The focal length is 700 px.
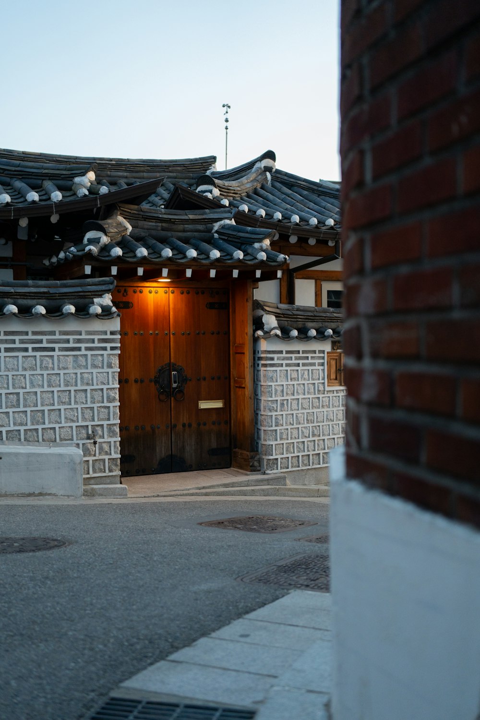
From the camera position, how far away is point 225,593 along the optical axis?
432 centimetres

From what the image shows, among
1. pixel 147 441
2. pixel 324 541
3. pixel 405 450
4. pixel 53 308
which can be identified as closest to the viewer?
pixel 405 450

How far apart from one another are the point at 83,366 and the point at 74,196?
8.76 feet

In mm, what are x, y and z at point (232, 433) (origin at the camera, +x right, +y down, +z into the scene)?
(-126, 1162, 11117)

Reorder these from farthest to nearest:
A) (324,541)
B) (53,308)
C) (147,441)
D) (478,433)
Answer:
(147,441), (53,308), (324,541), (478,433)

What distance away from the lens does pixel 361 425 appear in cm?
177

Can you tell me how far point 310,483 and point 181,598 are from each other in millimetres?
7516

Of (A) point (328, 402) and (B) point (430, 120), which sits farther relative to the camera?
(A) point (328, 402)

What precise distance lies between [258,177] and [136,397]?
5961 mm

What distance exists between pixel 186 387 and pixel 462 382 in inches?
375

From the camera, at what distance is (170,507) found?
8.16 meters

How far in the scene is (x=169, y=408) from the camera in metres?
10.7

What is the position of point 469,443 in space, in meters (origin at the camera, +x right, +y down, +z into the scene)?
(0.45, 0.16, 1.36)

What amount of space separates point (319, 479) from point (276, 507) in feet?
10.6

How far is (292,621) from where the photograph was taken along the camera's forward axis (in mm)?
3658

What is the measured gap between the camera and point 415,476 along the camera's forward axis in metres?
1.54

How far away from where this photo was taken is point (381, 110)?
1.64 metres

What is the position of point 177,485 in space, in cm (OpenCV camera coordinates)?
(-87, 175, 975)

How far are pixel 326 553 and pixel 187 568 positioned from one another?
120 cm

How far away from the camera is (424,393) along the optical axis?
149 centimetres

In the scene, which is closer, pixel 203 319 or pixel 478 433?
pixel 478 433

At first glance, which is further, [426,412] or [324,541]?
[324,541]

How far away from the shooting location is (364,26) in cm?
171
